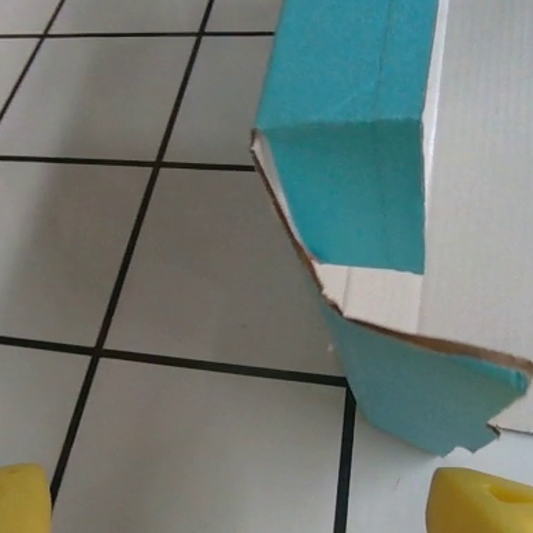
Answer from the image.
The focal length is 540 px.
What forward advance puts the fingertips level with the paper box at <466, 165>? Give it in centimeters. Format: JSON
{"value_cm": 17.0}
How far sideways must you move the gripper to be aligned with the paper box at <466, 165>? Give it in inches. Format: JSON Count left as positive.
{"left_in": -4.0}
